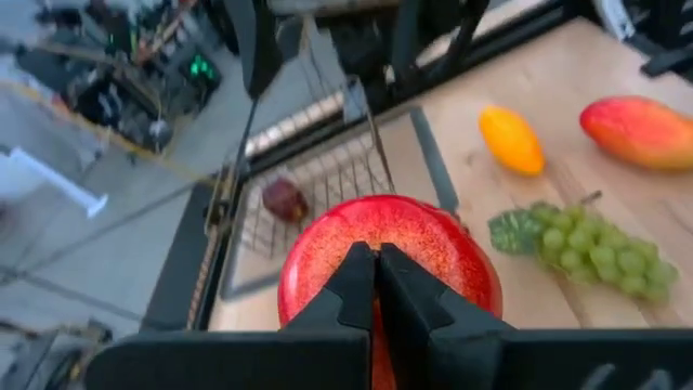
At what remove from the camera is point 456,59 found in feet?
2.058

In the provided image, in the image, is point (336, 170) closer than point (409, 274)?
No

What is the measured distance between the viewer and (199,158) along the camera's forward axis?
11.425 feet

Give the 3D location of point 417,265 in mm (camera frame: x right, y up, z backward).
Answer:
(17, -17, -86)

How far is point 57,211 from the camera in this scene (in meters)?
4.707

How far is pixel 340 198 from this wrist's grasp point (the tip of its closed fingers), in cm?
48.1

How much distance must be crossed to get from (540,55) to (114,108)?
16.019ft

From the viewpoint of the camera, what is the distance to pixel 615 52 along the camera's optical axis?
49.1 centimetres

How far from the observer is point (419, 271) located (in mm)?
83

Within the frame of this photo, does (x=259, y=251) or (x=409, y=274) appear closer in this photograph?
(x=409, y=274)

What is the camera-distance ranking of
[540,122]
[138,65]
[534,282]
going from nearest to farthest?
[534,282], [540,122], [138,65]

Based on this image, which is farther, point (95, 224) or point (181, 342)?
point (95, 224)

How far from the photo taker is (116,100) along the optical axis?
420.3 cm

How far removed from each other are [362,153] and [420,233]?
539 millimetres

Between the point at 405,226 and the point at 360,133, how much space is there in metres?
0.592

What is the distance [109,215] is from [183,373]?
4.473 m

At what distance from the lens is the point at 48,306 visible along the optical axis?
295.2 cm

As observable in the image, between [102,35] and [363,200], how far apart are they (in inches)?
213.46

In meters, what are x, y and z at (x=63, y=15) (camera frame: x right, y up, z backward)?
(-3.303, 2.111, -4.010)

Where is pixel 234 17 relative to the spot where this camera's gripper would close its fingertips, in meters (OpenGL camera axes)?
(-0.081, 0.130, -0.104)

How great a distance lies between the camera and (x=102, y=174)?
4845 mm

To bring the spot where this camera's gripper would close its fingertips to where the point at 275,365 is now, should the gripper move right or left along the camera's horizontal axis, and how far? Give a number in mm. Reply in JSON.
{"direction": "left", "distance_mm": 18}

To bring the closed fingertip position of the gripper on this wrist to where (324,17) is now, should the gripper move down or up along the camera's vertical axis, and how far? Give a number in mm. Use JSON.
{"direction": "up", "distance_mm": 143}

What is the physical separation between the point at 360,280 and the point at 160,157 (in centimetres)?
465.2

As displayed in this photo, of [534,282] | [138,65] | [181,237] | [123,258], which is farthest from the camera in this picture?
[138,65]

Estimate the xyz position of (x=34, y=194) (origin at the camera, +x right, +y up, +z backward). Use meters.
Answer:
(-4.655, 0.058, -5.122)

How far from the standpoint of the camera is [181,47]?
4744 millimetres
